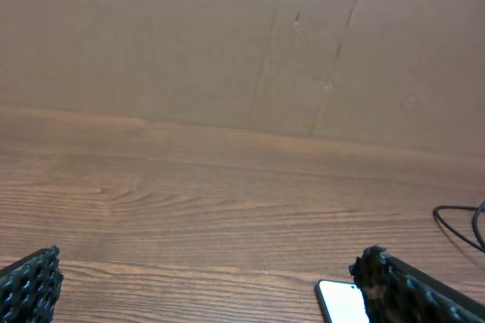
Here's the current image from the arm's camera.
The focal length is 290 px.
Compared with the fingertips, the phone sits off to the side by 14 cm to the right.
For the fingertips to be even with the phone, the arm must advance 13 cm.
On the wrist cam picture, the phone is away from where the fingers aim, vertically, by 18 cm down.
